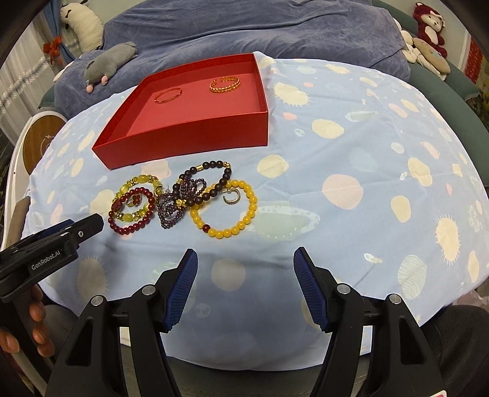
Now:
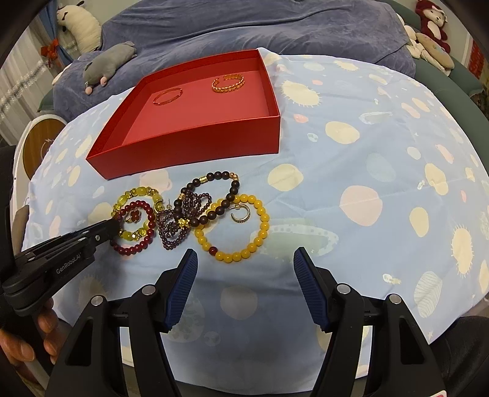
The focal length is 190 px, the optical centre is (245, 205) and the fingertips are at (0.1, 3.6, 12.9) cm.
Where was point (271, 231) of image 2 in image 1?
[258, 211]
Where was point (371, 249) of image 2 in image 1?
[351, 230]
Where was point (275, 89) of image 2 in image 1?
[267, 90]
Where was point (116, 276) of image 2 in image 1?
[115, 255]
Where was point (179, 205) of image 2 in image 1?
[177, 188]
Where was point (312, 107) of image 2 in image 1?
[301, 106]
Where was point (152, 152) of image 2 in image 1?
[153, 144]
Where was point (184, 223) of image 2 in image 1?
[181, 203]
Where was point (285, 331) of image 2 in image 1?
[272, 303]
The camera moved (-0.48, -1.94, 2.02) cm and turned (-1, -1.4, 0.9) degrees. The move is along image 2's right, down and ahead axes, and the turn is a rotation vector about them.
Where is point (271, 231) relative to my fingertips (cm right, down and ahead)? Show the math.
In image 1: (258, 211)
Lens distortion: small
With the camera's turn undone = (258, 211) rotated by (1, 1.4, -0.9) degrees = (263, 207)
Shift in y = 207 - 231 = -24 px
Pixels from centre = 207 - 205 = 2 px
Depth = (focal length * move down - pixels from centre * move ahead) / shift = (190 * (-1.94) - 2 * 2.02) / (-24) = (-368.6 - 4.04) / (-24) = -372.64 / (-24) = 15.5 cm
Right of the camera = (x - centre x) * depth / focal length = (271 - 245) * 15.5 / 190 = 2.1 cm
Down from the camera = (y - centre y) * depth / focal length = (231 - 205) * 15.5 / 190 = 2.1 cm
From the fingertips = (right, down, depth) - fingertips = (2.1, 2.1, 15.5) - (0.1, 3.6, 12.9) = (2.0, -1.5, 2.6) cm
Would the fingertips close on that exact spot? no
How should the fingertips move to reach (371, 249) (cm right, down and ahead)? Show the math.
In image 1: (351, 230)
Lens distortion: too large to triangulate
Estimated depth ≈ 13.7 cm
Right of the camera ≈ 11.0 cm
Down from the camera ≈ 3.9 cm
From the fingertips = (right, down, depth) - fingertips = (11.0, 3.9, 13.7) - (0.1, 3.6, 12.9) = (10.9, 0.3, 0.8) cm
Would the fingertips close on that exact spot? no
